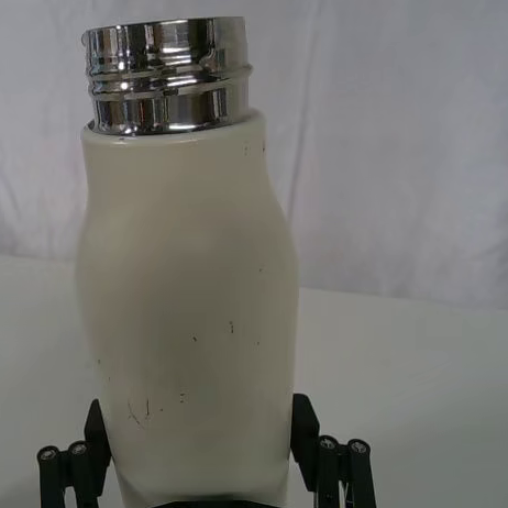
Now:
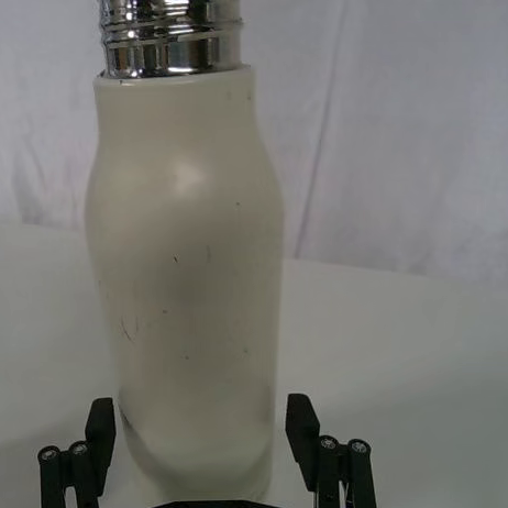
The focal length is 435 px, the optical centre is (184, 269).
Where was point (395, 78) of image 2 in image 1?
[370, 101]
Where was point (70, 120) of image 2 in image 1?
[44, 147]
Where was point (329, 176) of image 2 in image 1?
[309, 200]
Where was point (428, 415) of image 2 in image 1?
[422, 457]
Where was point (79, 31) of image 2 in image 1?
[50, 58]
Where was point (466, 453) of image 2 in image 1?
[465, 501]
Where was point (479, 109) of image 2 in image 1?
[456, 131]
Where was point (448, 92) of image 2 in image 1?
[424, 115]
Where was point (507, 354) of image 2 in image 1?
[499, 384]
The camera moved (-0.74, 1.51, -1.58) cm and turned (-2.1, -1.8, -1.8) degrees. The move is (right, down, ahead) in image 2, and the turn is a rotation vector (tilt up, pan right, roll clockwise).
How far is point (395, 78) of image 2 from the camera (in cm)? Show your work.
Match in image 1: (370, 101)
Lens distortion: small
Without the rotation = (370, 101) rotated by (2.1, 1.8, 1.8) degrees = (395, 86)
Shift in y = 86 - 78 = 8 px, too small to triangulate
Estimated depth ≈ 40.0 cm
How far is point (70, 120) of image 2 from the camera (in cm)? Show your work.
Match in image 1: (44, 147)
Lens distortion: small
Without the rotation = (44, 147) rotated by (2.1, 1.8, 1.8) degrees = (62, 127)
Shift in x = 62 - 70 = -8 px, too small to triangulate
Estimated depth ≈ 56.5 cm
